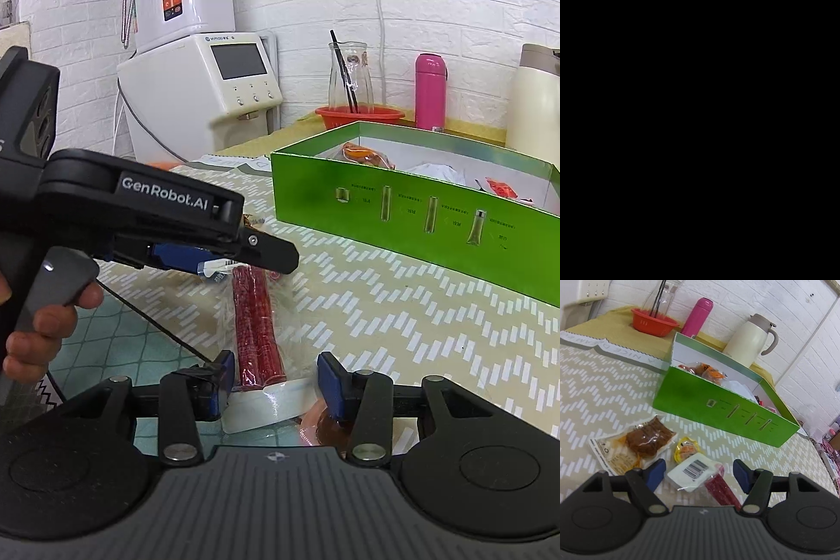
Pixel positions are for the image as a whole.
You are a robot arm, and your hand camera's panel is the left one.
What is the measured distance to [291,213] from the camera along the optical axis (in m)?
0.298

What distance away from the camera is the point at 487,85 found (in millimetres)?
469

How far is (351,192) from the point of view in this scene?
0.812ft

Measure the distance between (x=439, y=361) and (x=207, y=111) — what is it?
0.704 meters

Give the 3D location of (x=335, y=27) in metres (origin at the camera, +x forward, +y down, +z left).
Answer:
(0.583, -0.601, -0.133)

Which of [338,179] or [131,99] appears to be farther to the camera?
[131,99]

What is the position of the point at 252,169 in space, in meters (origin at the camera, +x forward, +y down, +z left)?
(0.460, -0.164, 0.041)

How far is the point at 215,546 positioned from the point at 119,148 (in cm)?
115.7

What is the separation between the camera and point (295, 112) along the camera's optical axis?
0.787 m

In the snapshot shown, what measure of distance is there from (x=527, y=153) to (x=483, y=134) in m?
0.142

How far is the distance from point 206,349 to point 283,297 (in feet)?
0.208

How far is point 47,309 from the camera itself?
0.394ft

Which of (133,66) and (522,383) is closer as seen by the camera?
(522,383)

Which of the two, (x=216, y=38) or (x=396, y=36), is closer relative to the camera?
(x=396, y=36)

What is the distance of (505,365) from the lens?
15.1 centimetres

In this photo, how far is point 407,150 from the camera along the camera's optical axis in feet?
1.256

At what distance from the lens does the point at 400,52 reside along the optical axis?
541 mm
